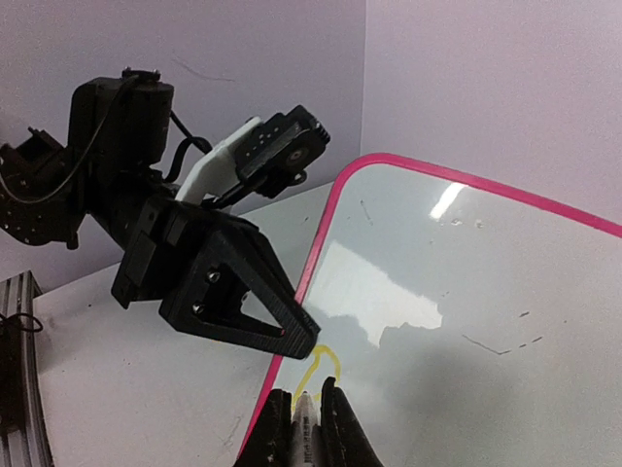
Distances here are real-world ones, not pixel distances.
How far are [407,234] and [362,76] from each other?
0.68 m

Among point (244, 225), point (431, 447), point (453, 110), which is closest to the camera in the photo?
point (431, 447)

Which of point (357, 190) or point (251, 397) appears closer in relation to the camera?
point (357, 190)

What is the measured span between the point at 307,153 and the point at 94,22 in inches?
17.00

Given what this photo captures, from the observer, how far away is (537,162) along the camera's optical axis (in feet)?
1.51

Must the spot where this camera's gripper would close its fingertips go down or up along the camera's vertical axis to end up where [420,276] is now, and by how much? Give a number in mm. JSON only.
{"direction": "up", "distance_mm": 31}

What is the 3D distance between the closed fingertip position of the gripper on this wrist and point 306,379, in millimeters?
85

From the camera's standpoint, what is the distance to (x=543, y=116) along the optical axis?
1.385ft

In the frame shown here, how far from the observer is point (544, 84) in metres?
0.40

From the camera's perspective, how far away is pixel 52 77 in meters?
0.35

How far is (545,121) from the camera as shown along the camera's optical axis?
0.42 m

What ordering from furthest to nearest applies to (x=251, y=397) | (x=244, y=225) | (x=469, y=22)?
(x=469, y=22)
(x=251, y=397)
(x=244, y=225)

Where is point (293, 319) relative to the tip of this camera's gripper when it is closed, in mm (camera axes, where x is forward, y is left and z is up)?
(77, 8, 7)

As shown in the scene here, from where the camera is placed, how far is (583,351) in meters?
0.11

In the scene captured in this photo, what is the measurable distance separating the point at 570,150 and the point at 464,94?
22.1 centimetres

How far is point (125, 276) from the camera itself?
16.6 cm

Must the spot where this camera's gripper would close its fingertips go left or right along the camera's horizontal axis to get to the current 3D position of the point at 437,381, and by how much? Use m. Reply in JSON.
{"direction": "right", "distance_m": 0.062}

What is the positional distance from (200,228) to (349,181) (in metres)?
0.08

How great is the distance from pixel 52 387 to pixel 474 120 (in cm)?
78.1

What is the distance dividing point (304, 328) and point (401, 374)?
0.182ft

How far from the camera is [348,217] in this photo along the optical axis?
0.17 metres

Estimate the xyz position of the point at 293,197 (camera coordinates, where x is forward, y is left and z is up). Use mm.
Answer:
(715, 24, 78)

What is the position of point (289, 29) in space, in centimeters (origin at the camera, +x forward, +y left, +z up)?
(55.9, 2.9, 39.1)

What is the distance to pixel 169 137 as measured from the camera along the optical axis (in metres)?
0.53

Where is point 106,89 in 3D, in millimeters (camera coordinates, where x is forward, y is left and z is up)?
(173, 125, 92)

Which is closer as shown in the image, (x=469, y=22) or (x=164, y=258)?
(x=164, y=258)
